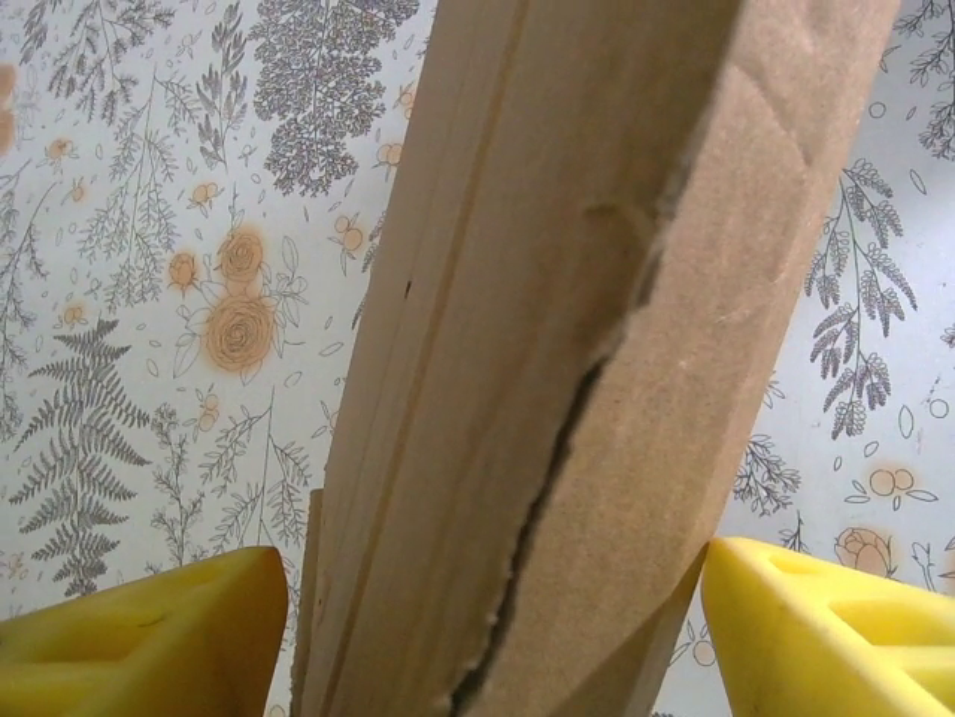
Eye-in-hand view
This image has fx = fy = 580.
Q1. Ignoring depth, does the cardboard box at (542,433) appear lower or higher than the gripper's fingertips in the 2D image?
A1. Higher.

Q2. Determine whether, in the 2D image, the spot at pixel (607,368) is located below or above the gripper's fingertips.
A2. Above.

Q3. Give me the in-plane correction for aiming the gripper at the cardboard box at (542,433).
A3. 0.5 cm right, 3.5 cm up.

